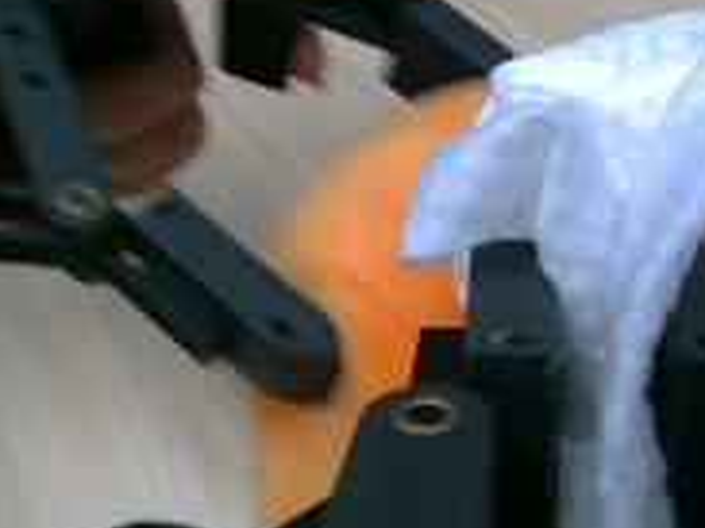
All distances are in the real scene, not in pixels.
Pixel <452, 518> and pixel <383, 310> sit about 2 inches from each other.
The camera is separated from pixel <213, 198> by 13 inches.
The camera sees pixel <383, 310> at a depth of 4 inches.
In camera coordinates, pixel <452, 518> has a depth of 2 inches.
The picture puts pixel <179, 36> at a depth of 8 inches.
The estimated depth of pixel <391, 252> from the camera is 4 inches.
Comparing how far pixel <159, 290> and pixel <587, 383> are from the camera, the nearer is pixel <587, 383>.
